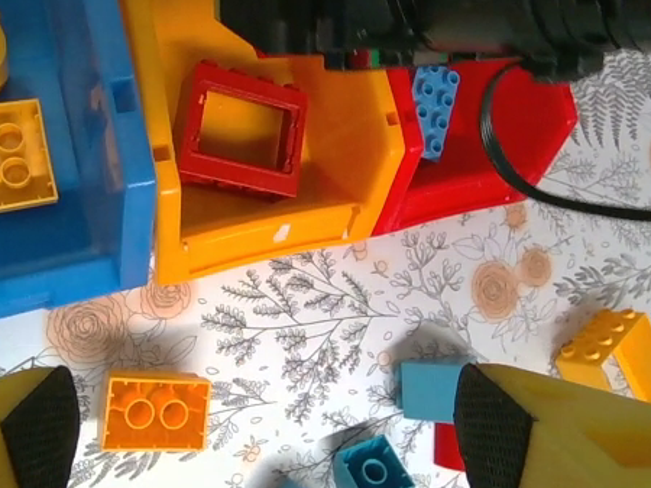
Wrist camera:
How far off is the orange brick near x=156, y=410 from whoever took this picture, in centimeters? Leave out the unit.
25.8

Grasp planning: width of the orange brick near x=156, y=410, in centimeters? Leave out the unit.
4.8

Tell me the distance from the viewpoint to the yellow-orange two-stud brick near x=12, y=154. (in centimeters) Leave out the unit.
25.8

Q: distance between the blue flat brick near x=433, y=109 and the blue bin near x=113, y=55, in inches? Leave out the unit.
8.9

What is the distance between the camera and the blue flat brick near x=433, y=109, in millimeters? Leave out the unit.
352

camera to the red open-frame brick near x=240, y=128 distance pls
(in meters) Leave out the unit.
0.320

